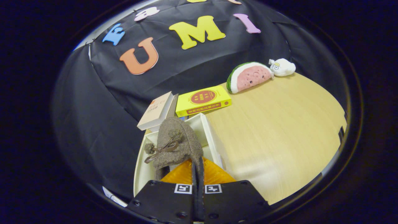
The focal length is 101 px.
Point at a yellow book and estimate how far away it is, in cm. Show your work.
Pixel: (203, 100)
Edge pixels: (176, 107), (229, 94)
Apparent size = √((229 - 176)² + (107 - 94)²) = 55 px
True size ≈ 27.1 cm
Distance from the camera = focal length × true size / apparent size = 101 × 27.1 / 55 = 49.8 cm
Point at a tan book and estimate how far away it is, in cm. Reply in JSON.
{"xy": [157, 111], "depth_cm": 48.0}
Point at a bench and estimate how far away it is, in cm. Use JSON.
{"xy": [280, 130], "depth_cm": 24.9}
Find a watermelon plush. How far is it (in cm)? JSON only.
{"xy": [248, 76], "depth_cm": 44.7}
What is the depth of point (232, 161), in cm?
24.7
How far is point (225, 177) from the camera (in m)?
0.08
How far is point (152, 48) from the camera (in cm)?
53.0
